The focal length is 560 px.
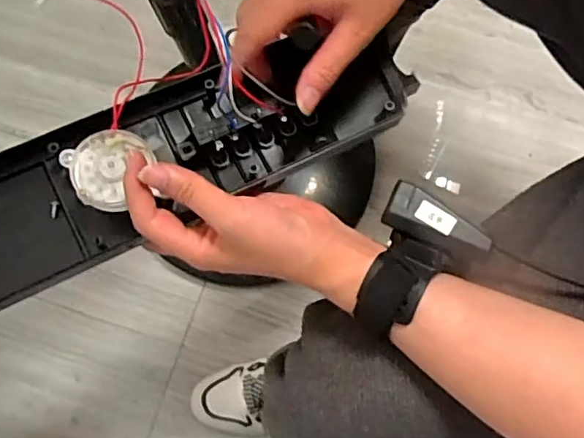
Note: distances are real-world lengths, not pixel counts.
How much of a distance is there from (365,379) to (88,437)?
26.67 inches

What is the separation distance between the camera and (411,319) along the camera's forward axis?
12.53 inches

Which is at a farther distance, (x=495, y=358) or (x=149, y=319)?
(x=149, y=319)

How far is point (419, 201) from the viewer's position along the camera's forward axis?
341 mm

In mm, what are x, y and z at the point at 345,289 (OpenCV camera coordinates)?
(33, 43, 337)

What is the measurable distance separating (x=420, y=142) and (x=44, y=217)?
67.0 cm

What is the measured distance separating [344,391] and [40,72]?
34.52 inches

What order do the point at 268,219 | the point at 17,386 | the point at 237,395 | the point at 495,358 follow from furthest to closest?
the point at 17,386 → the point at 237,395 → the point at 268,219 → the point at 495,358

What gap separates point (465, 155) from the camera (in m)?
0.91

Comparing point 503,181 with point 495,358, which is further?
point 503,181

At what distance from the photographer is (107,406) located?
86.6cm

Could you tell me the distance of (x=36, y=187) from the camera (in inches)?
15.21

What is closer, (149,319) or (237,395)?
(237,395)

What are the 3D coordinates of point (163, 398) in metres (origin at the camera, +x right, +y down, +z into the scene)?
(-0.196, 0.277, 0.877)

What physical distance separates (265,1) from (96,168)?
14.6 cm

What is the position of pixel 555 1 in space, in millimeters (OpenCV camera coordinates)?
(198, -163, 404)

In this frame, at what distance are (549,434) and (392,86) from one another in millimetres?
261

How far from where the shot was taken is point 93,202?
357mm

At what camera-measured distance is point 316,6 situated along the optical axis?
323 millimetres

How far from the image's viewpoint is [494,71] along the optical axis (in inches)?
37.31

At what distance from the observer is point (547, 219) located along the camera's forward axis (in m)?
0.38

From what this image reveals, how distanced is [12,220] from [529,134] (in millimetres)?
796

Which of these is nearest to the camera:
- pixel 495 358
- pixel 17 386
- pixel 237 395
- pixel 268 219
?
pixel 495 358
